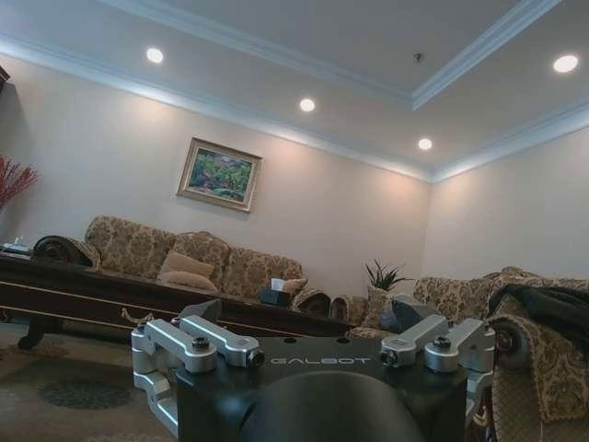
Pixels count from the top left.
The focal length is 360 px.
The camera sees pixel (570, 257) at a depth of 268 cm.
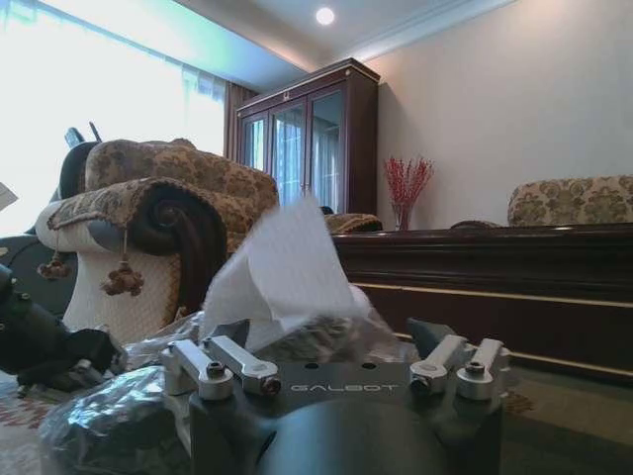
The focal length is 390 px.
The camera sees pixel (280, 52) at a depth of 357 cm.
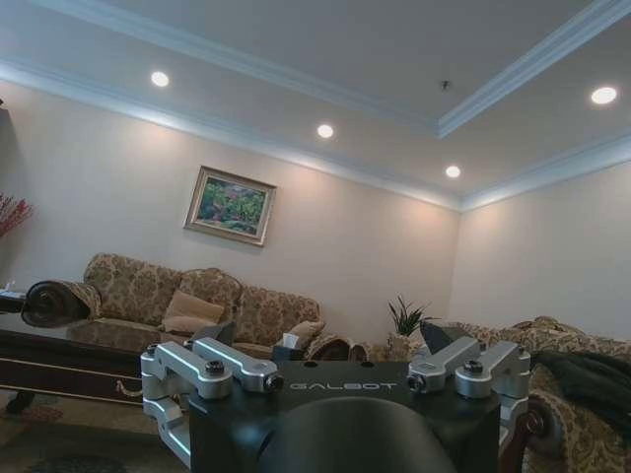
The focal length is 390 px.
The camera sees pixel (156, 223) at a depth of 368 cm.
